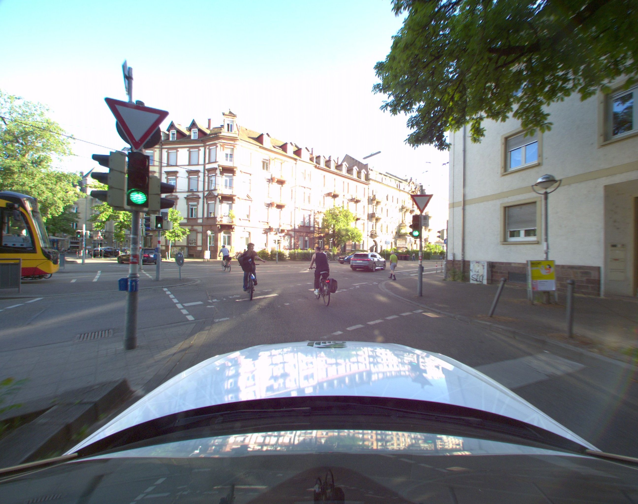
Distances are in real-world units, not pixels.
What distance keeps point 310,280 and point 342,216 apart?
2661cm

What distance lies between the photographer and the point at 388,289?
10668 mm

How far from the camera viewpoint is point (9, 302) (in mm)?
6331

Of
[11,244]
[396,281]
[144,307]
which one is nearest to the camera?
[144,307]

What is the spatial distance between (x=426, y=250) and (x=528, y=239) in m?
50.6

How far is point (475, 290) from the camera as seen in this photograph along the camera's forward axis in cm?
948

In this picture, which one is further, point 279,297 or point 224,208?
point 224,208

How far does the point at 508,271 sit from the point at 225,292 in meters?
11.6

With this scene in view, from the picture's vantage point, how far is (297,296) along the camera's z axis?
8188 millimetres

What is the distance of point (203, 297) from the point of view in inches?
304

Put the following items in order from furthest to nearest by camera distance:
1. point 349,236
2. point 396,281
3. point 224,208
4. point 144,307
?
1. point 349,236
2. point 224,208
3. point 396,281
4. point 144,307

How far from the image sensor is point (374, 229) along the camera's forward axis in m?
51.8

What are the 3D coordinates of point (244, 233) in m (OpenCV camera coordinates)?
(-10.76, -2.22, 32.37)

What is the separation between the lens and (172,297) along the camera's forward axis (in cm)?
742

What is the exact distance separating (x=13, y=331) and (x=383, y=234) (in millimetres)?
53867

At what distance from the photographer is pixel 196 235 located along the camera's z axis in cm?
3216

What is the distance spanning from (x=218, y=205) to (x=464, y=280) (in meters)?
28.9

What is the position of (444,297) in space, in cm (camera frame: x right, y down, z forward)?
(429, 165, 843)

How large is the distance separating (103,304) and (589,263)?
581 inches

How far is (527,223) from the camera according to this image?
973 cm

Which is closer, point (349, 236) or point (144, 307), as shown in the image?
point (144, 307)

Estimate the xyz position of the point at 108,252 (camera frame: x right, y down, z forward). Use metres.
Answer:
(-30.43, 0.25, 33.76)
